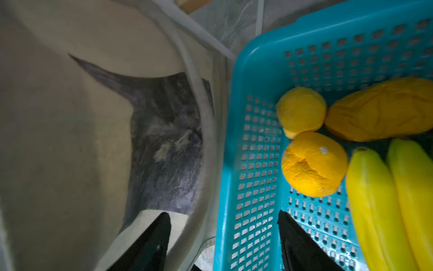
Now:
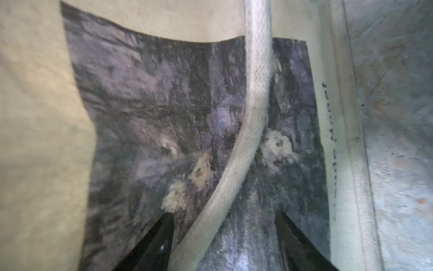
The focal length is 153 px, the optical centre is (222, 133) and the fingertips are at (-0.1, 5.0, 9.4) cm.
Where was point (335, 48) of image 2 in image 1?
[220, 84]
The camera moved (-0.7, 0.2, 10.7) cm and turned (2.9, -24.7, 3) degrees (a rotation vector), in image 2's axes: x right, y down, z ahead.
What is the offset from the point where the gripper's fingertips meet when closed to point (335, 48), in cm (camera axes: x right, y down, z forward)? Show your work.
In image 1: (220, 84)
Lens distortion: small
With the camera's turn undone = (220, 84) rotated by (-2.9, 24.7, -3) degrees = (287, 87)
Parallax in x = 287 - 335 = -48 px
Pixels from centre = 287 - 222 = 65 px
Depth = (focal length * move right - pixels from centre * move ahead) / parallax = (153 * (-0.7) - 65 * 10.7) / (-48) = (-107.1 - 695.5) / (-48) = -802.6 / (-48) = 16.7 cm
Right of the camera: about 12.4 cm
Down from the camera: about -8.7 cm
From the fingertips = (right, down, depth) - fingertips = (12.4, -8.7, 16.7) - (-0.1, 5.0, 9.4) = (12.5, -13.7, 7.3) cm
Between the fingers? no
